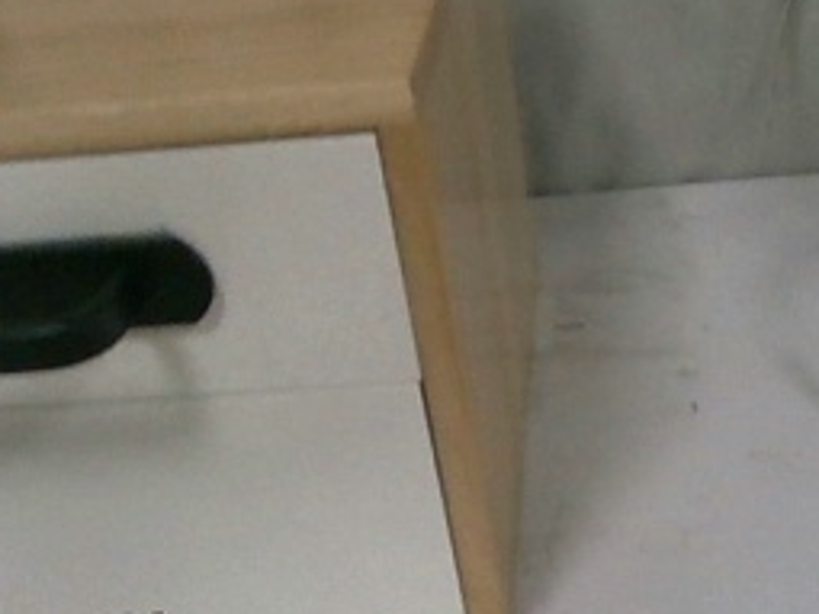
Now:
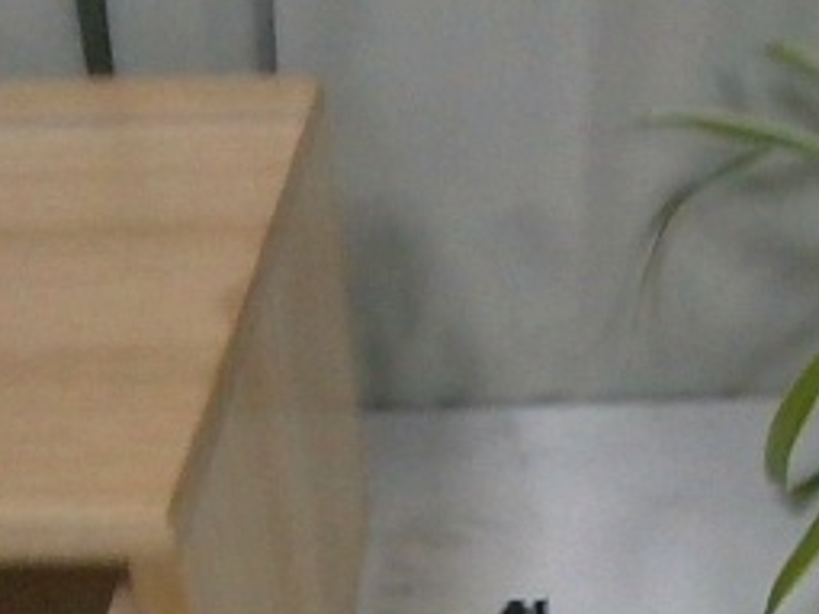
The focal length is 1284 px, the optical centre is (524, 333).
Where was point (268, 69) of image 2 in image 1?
out of view
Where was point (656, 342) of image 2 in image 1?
[794, 110]
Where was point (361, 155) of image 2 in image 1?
out of view
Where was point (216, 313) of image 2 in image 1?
out of view
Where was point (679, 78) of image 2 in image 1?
out of view
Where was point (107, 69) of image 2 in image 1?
out of view
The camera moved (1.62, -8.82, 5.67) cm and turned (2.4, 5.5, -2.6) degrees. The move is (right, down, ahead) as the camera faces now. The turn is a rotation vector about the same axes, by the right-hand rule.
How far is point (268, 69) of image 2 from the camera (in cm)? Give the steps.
Same point in image 1: out of view, so can't triangulate
Depth ≈ 52.7 cm
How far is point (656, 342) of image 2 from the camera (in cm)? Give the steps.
Same point in image 1: (794, 110)
Lens distortion: small
With the camera's turn undone = (794, 110) rotated by (-2.4, -5.5, 2.6) degrees = (675, 178)
Shift in y = 178 - 342 = -164 px
Pixels from centre = 178 - 333 = -155 px
Depth = (focal length * move down - pixels from centre * move ahead) / shift = (1284 * (-8.82) - (-155) * 5.67) / (-164) = (-11324.88 - (-878.85)) / (-164) = -10446.03 / (-164) = 63.7 cm
